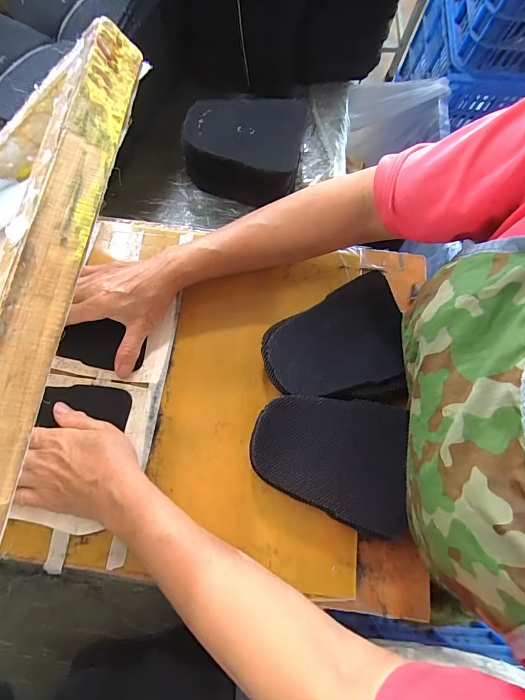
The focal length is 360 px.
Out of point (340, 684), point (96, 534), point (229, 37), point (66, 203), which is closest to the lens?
point (66, 203)

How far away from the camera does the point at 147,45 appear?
1.382 feet

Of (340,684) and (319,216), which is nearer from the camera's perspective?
(340,684)

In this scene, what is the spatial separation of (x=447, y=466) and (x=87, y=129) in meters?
0.280

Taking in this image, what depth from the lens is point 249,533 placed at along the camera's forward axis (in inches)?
13.82

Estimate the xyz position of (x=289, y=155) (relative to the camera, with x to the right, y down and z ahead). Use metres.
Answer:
(0.031, -0.227, 0.406)

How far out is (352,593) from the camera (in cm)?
34.5

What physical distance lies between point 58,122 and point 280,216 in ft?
0.683

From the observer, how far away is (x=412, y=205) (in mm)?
301

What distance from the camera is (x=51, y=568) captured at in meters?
0.332

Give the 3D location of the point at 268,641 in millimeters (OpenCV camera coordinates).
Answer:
(3, 191, 255)

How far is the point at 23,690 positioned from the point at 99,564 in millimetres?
140

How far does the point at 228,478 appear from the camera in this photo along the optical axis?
1.186ft

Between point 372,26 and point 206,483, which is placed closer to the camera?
point 206,483

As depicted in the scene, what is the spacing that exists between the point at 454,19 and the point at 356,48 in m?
0.556

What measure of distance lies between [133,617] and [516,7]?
43.99 inches

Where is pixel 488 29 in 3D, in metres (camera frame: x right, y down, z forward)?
(0.447, -0.638, 0.696)

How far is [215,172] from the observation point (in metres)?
0.438

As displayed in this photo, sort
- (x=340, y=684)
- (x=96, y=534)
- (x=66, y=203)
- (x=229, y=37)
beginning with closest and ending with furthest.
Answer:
(x=66, y=203), (x=340, y=684), (x=96, y=534), (x=229, y=37)

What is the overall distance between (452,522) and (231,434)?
20.9 cm

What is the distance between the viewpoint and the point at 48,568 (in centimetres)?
33.2

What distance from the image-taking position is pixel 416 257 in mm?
427
